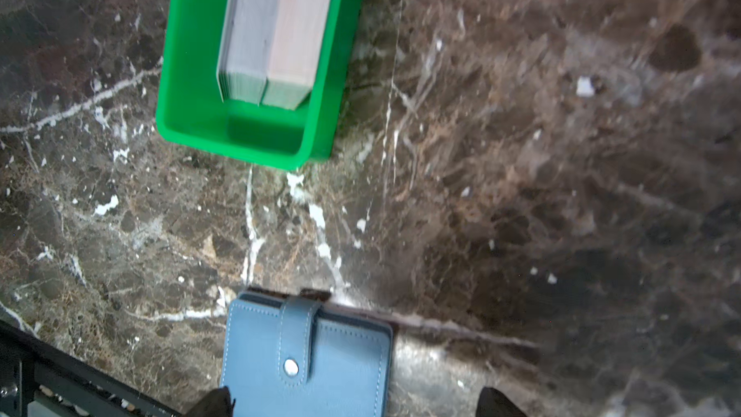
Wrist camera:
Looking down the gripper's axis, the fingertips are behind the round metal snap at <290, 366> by 5.1 cm.
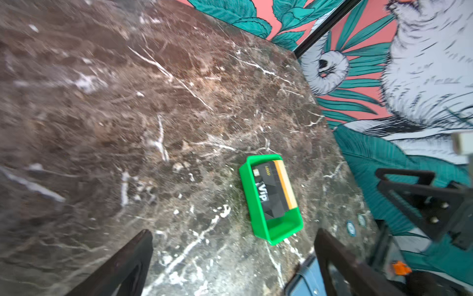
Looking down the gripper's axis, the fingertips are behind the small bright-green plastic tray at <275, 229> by 13.3 cm.
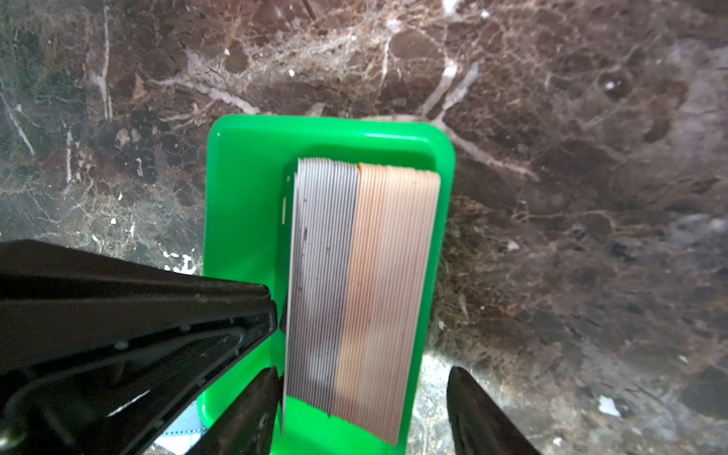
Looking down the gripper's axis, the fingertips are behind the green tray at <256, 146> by 5.2 cm.
